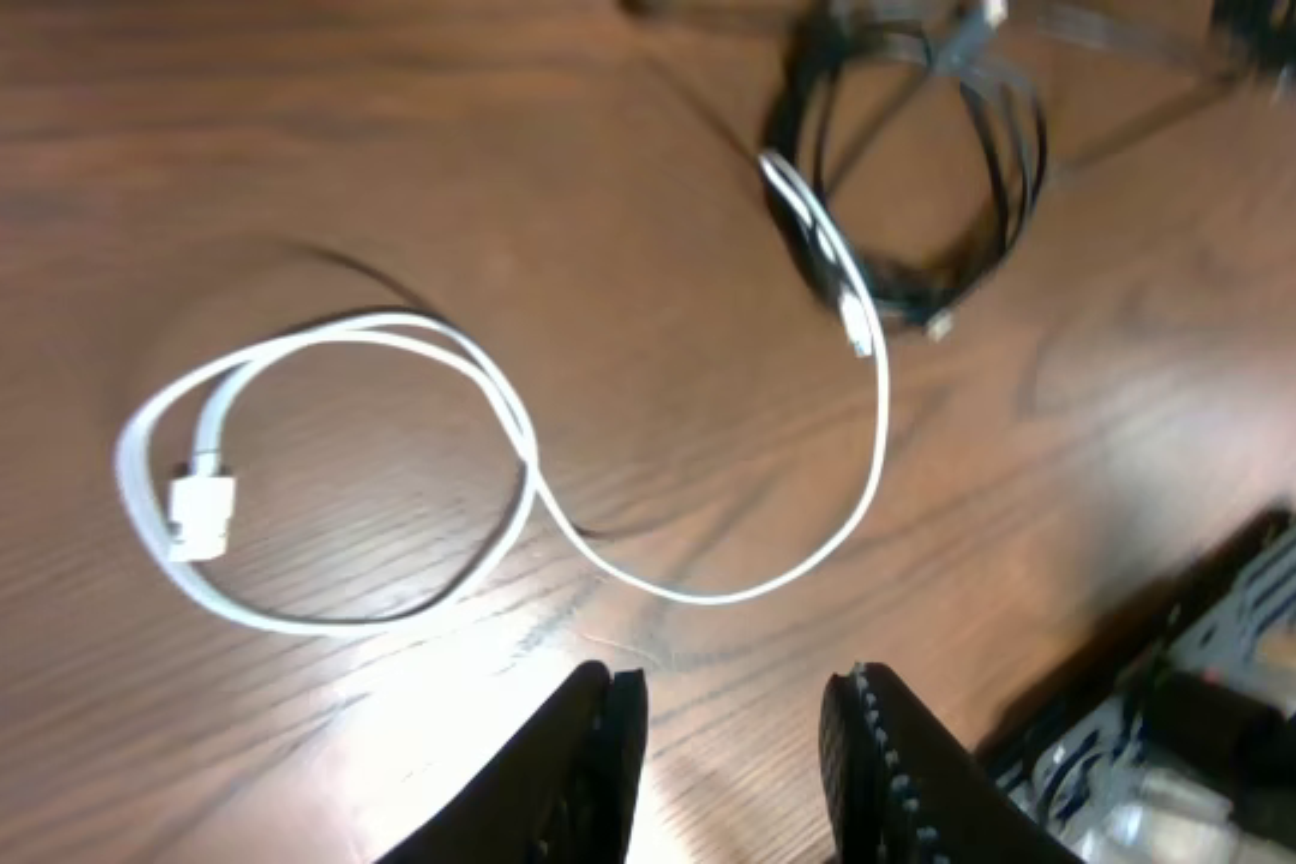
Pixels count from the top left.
what length is the small white plug at (205, 490)
Round it.
Answer:
The overall length of the small white plug at (205, 490) works out to 1 in.
How far is the small white plug at (205, 490) from where the picture was taken? Round it.
Answer:
The camera sees the small white plug at (205, 490) at a depth of 10 in.
